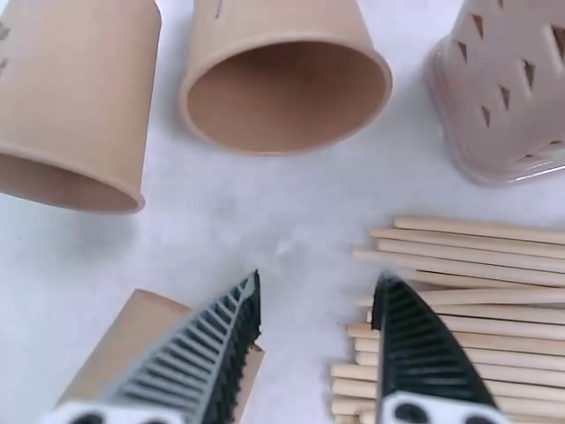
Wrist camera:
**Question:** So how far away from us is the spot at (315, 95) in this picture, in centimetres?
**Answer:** The z-distance from the camera to the spot at (315, 95) is 16.3 cm.

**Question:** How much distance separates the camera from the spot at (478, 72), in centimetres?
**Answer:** The camera is separated from the spot at (478, 72) by 13.6 cm.

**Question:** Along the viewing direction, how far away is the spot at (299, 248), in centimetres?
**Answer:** The spot at (299, 248) is at a depth of 16.0 cm.

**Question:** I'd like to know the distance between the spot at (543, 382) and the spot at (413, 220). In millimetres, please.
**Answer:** As the crow flies, the spot at (543, 382) to the spot at (413, 220) is 73 mm.

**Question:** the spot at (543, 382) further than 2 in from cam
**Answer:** yes

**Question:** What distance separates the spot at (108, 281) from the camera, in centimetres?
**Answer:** From where the picture was taken, the spot at (108, 281) is about 16.7 cm away.

